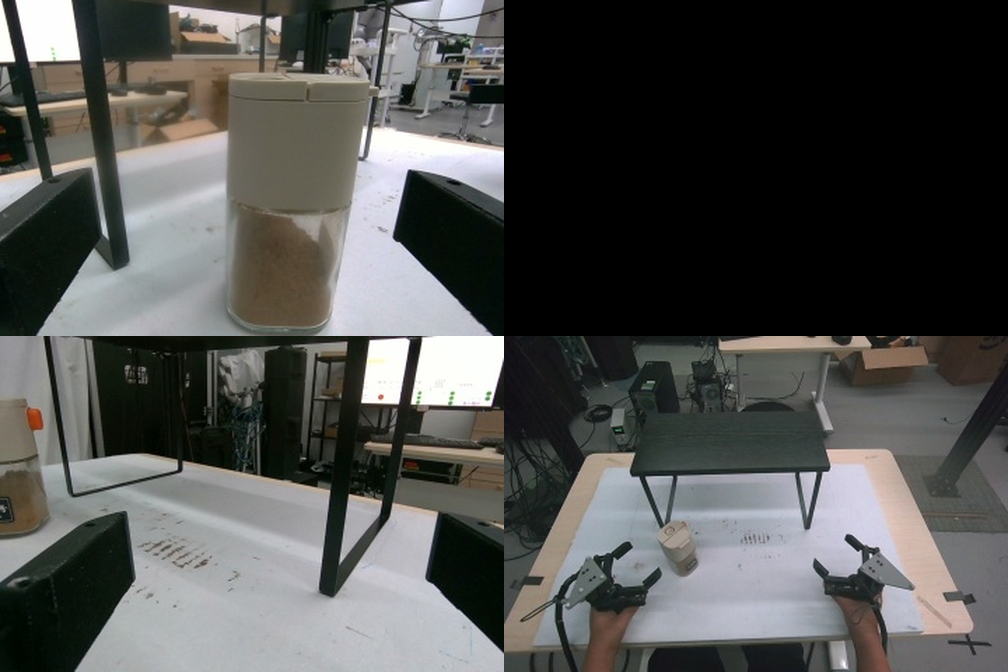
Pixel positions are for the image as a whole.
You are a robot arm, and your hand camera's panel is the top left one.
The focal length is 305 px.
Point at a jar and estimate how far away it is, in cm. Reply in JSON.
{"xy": [293, 204], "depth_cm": 12.9}
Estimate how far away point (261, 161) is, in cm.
12.6
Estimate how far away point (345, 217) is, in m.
0.139
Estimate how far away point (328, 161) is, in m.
0.124
